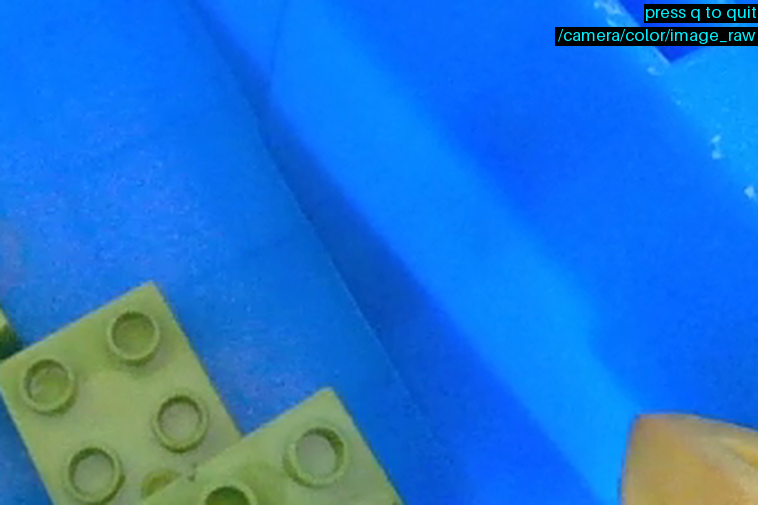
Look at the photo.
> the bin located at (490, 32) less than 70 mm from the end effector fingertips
Yes
